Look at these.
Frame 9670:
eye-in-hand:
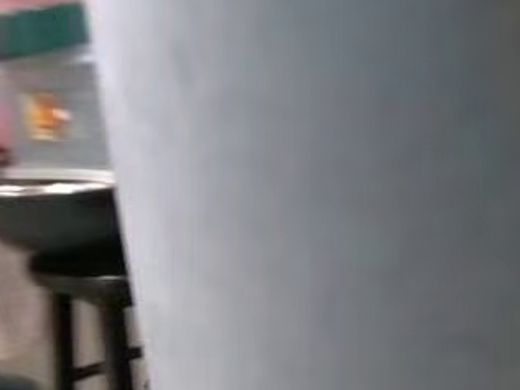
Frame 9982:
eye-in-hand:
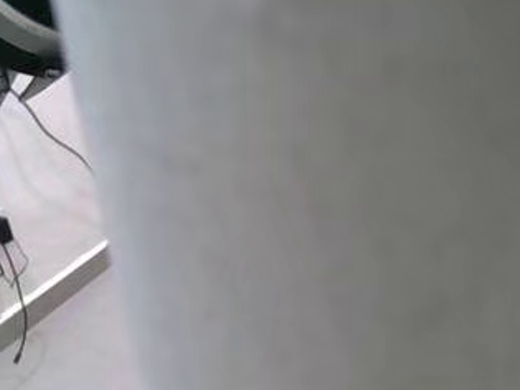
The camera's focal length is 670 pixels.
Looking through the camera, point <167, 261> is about 5 cm away.
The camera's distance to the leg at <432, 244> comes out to 4 cm.
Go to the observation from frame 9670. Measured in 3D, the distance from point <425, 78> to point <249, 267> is 2 cm.
